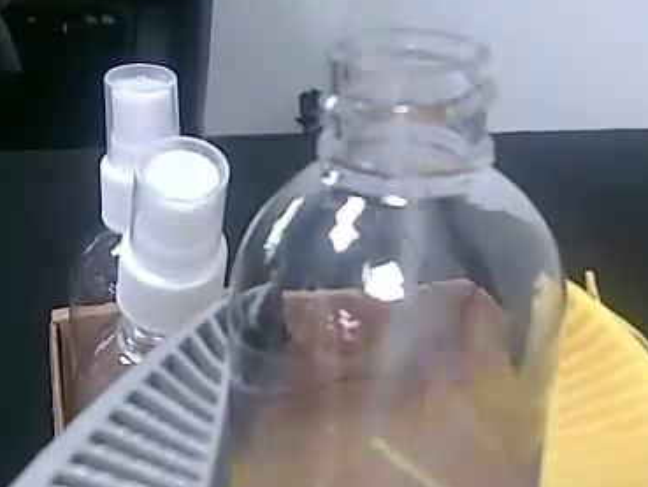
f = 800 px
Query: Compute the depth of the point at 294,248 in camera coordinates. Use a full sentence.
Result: The depth of the point at 294,248 is 0.100 m.
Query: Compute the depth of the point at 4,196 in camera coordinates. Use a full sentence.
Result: The depth of the point at 4,196 is 0.466 m.
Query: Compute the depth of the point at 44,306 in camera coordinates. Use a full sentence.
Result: The depth of the point at 44,306 is 0.387 m.
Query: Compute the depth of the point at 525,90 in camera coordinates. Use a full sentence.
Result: The depth of the point at 525,90 is 1.075 m.
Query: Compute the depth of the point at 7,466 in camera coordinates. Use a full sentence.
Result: The depth of the point at 7,466 is 0.306 m.
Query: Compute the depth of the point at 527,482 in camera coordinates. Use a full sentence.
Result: The depth of the point at 527,482 is 0.099 m.
